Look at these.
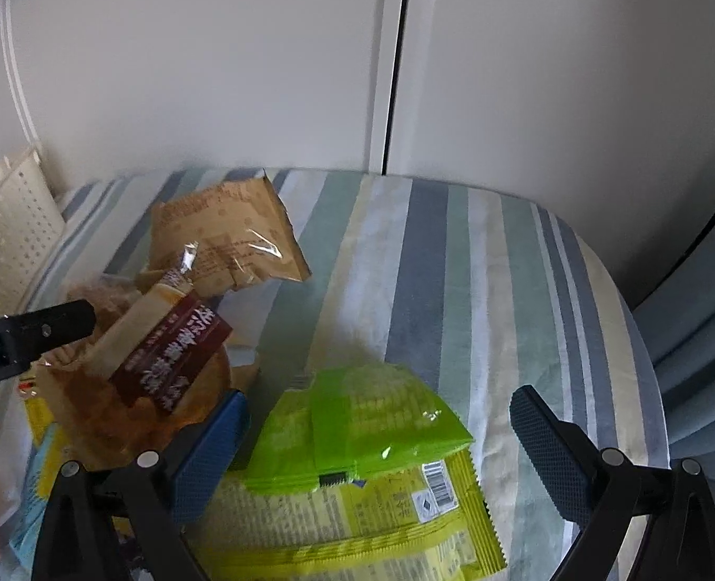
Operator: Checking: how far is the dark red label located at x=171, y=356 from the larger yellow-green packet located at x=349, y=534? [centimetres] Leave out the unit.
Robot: 9.3
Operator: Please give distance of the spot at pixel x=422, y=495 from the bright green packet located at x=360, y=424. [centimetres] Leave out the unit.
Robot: 3.9
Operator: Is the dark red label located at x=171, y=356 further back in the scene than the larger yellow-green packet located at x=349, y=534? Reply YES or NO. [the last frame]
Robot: YES.
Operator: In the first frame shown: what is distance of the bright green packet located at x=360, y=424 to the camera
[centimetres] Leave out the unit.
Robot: 9.9
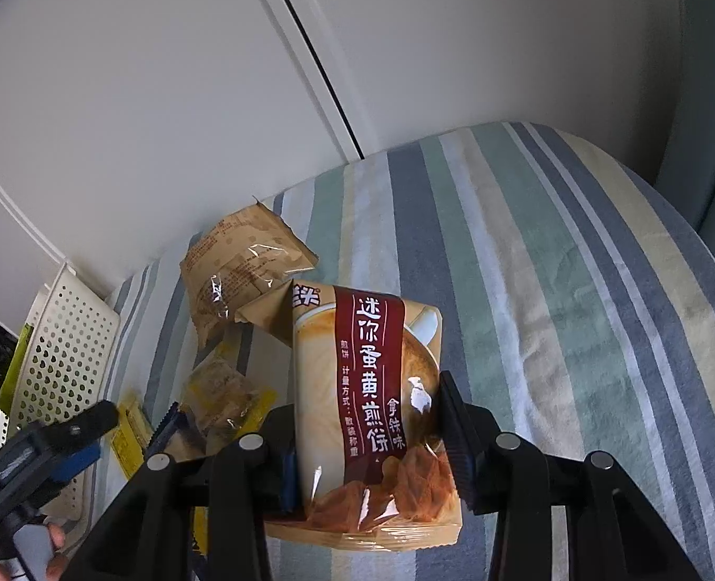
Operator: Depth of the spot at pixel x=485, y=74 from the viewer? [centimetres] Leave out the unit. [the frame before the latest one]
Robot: 18.8
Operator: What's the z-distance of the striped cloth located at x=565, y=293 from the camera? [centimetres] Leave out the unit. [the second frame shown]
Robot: 15.3
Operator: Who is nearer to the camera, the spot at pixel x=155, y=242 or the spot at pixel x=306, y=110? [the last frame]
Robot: spot at pixel x=306, y=110
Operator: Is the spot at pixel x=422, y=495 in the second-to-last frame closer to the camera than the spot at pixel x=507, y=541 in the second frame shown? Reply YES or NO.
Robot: NO.
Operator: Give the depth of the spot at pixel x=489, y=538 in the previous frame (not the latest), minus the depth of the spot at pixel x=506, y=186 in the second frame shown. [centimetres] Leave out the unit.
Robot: -11.2
